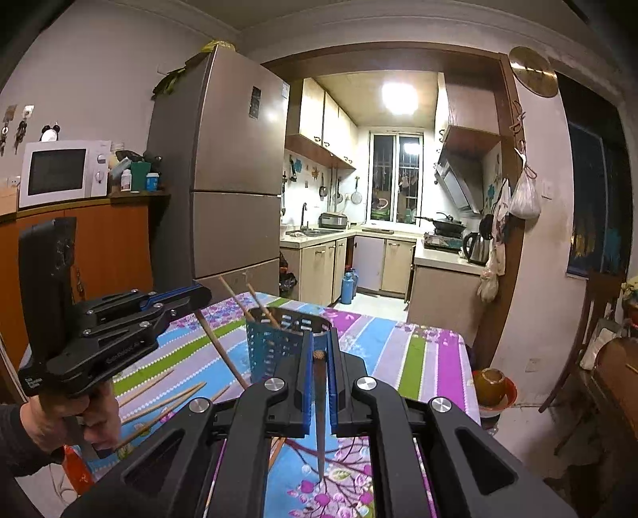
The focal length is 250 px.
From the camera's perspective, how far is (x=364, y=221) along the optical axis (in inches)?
134.96

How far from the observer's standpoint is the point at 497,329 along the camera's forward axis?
3.530 feet

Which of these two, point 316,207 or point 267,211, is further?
point 316,207

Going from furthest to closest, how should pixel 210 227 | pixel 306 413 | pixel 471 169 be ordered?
pixel 471 169
pixel 210 227
pixel 306 413

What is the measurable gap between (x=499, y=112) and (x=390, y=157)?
2.293 metres

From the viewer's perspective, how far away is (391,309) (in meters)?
2.684

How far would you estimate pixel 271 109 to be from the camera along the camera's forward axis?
3.450 ft

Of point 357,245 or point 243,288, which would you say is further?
point 357,245

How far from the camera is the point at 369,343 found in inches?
22.92

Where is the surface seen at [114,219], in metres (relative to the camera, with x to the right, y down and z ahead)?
(-0.812, -0.210, 0.718)

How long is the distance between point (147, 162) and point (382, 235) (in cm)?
260.3

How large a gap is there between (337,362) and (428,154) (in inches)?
140.84

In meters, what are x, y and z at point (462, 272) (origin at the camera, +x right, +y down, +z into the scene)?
(0.888, 0.006, 1.325)

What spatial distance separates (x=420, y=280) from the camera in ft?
4.733

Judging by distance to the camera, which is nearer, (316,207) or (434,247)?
(434,247)

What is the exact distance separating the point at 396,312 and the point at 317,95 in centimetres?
238.4

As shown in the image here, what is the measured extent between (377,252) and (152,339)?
9.702ft

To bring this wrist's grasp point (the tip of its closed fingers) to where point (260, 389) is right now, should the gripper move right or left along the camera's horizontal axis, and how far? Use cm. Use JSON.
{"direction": "left", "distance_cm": 2.1}

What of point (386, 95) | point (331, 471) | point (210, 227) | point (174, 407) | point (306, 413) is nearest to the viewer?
point (306, 413)

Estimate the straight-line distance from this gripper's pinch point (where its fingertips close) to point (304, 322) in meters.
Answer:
0.298

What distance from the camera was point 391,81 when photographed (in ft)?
5.561

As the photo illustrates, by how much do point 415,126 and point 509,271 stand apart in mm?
2684

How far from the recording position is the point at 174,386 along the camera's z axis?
1.202 ft

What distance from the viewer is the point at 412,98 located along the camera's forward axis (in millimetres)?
1966

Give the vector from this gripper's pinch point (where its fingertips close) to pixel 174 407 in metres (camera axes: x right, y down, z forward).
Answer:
(-0.241, 0.191, 0.186)

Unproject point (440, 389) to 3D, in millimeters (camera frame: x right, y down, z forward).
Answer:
(239, 230, 399)

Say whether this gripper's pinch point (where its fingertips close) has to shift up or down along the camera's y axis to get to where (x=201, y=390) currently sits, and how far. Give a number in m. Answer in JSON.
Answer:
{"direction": "down", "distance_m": 0.179}
